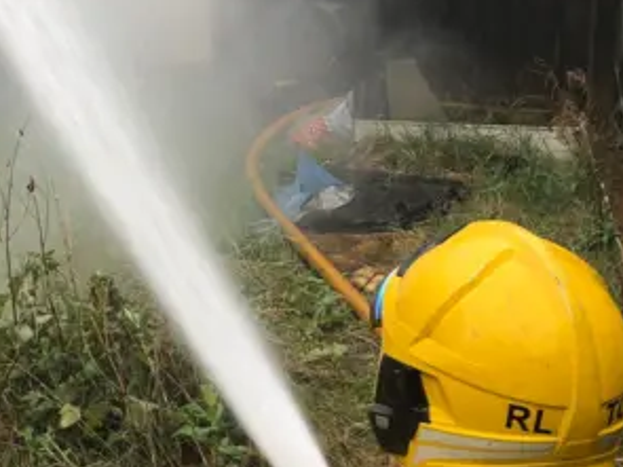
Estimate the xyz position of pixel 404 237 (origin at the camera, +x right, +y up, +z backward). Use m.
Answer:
(0.41, -0.02, -6.11)

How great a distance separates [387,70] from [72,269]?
3.04 metres

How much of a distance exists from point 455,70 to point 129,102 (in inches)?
70.4

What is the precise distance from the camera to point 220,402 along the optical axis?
3.96 meters

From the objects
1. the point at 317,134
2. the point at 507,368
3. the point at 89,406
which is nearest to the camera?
the point at 507,368

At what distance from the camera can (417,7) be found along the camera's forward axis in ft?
24.3

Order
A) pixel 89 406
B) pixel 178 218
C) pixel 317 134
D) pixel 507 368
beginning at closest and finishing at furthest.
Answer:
pixel 507 368
pixel 89 406
pixel 178 218
pixel 317 134

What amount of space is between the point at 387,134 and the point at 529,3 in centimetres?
107

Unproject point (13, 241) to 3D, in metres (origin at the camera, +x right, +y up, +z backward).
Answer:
(-1.27, -0.04, -5.85)

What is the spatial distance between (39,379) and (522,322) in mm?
2627

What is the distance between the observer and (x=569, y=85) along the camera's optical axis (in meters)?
7.29

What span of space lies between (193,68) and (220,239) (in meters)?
1.95

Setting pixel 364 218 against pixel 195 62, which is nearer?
pixel 364 218

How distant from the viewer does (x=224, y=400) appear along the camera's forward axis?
403 cm

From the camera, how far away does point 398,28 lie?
24.5ft

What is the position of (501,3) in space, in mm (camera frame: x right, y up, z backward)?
(1018, 1233, -7310)

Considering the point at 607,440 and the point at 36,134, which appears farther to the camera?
the point at 36,134

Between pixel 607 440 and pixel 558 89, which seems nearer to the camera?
pixel 607 440

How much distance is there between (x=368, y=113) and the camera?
24.3ft

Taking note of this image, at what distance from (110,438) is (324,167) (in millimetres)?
3041

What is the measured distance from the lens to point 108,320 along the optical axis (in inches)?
166

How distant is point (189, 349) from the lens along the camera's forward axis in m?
4.25

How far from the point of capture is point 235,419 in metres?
3.98
